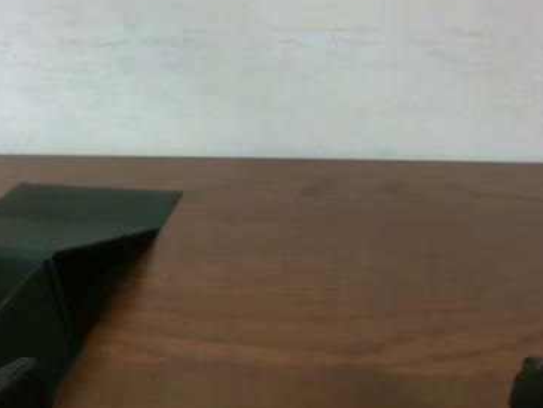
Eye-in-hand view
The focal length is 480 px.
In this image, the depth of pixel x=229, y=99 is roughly 60cm.
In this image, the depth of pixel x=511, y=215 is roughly 48cm.
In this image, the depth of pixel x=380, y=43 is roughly 56cm.
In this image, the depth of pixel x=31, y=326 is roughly 28cm.
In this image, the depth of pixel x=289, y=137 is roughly 61cm.
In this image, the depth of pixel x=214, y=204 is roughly 51cm.
